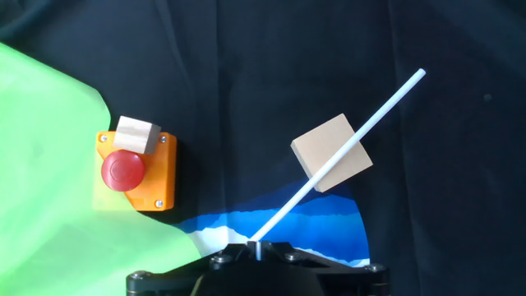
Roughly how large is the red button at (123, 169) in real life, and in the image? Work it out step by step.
Physical size ≈ 3.9 cm
Opposite edges: (107, 186), (138, 155)
Size in pixels = √((138 - 107)² + (186 - 155)²) = 44 px
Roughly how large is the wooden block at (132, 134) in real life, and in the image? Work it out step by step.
Physical size ≈ 3.8 cm
Opposite edges: (116, 130), (157, 141)
Size in pixels = √((157 - 116)² + (141 - 130)²) = 42 px
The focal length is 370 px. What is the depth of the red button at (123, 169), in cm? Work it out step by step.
Depth = focal length · physical size / size in pixels = 370 · 3.9 / 44 = 32.8 cm
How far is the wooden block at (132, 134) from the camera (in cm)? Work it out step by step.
Depth = focal length · physical size / size in pixels = 370 · 3.8 / 42 = 33.5 cm
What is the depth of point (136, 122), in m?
0.342
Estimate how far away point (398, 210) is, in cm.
42.1
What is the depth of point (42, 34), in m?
0.445
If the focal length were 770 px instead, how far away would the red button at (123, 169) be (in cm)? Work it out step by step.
Depth = focal length · physical size / size in pixels = 770 · 3.9 / 44 = 68.2 cm
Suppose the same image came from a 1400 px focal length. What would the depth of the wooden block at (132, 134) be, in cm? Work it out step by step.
Depth = focal length · physical size / size in pixels = 1400 · 3.8 / 42 = 126.7 cm
